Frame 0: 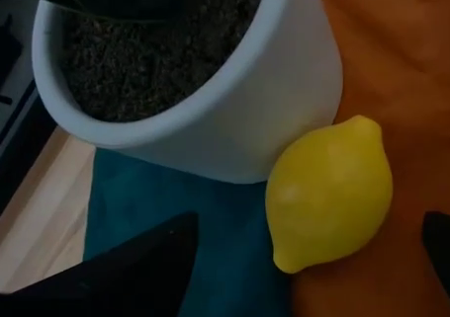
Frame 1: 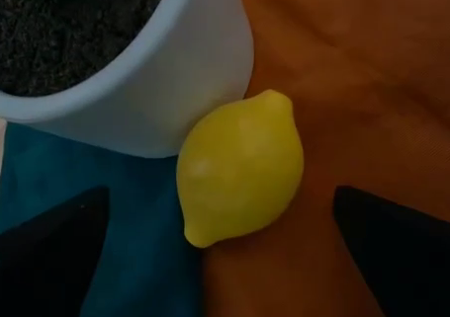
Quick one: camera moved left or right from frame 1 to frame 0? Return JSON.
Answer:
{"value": "left"}
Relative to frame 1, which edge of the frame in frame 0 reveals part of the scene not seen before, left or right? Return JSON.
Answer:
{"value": "left"}
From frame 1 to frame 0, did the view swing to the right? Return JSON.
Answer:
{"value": "no"}
